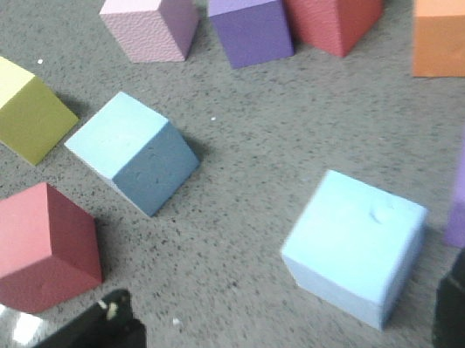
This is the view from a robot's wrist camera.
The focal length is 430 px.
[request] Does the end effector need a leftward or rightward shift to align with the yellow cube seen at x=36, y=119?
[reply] left
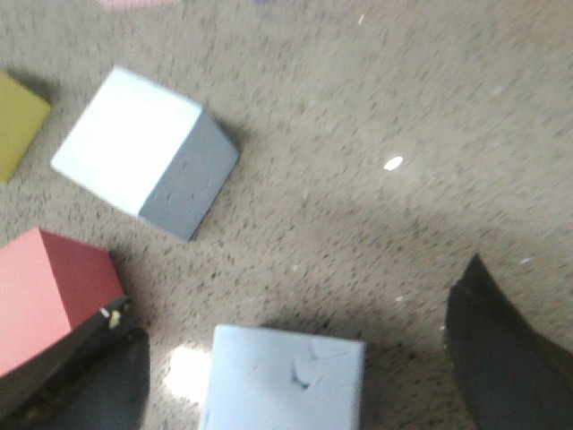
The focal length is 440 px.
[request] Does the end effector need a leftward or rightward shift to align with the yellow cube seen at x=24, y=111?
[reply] left
